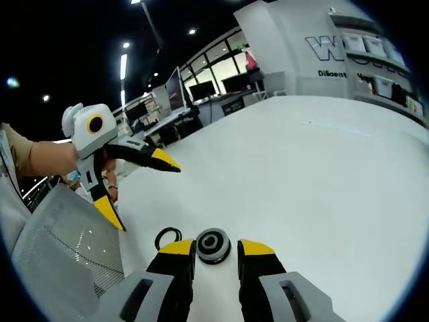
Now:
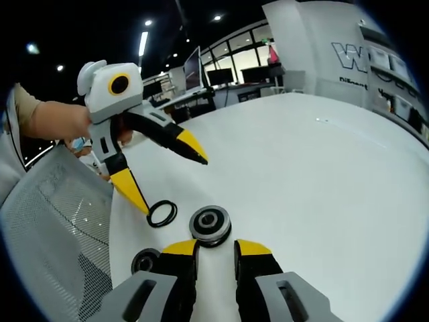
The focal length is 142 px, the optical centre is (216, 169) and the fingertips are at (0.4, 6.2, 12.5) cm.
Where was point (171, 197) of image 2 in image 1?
[173, 223]
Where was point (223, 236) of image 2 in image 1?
[224, 254]
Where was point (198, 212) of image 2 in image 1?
[201, 235]
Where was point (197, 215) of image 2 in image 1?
[200, 238]
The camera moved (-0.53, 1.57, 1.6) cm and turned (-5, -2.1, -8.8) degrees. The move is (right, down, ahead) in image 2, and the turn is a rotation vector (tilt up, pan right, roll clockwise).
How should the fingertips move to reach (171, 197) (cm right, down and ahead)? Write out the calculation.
In image 1: (173, 223)
Lens distortion: small
Corrected for the turn = (173, 223) rotated by (5, 2.1, 8.8) degrees = (173, 202)
Shift in y = 202 - 197 = 5 px, too small to triangulate
Depth by eye ~ 20.4 cm
Right of the camera ~ -6.8 cm
Down from the camera ~ 4.2 cm
From the fingertips = (right, down, depth) - fingertips = (-6.8, 4.2, 20.4) - (0.4, 6.2, 12.5) = (-7.2, -2.0, 7.9) cm
Is that point where the fingertips would close? no
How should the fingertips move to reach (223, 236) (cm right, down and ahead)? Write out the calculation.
In image 1: (224, 254)
Lens distortion: too large to triangulate
Depth by eye ~ 12.5 cm
Right of the camera ~ 0.7 cm
Down from the camera ~ 6.4 cm
From the fingertips = (right, down, depth) - fingertips = (0.7, 6.4, 12.5) - (0.4, 6.2, 12.5) = (0.3, 0.2, 0.0) cm
Is that point where the fingertips would close? yes
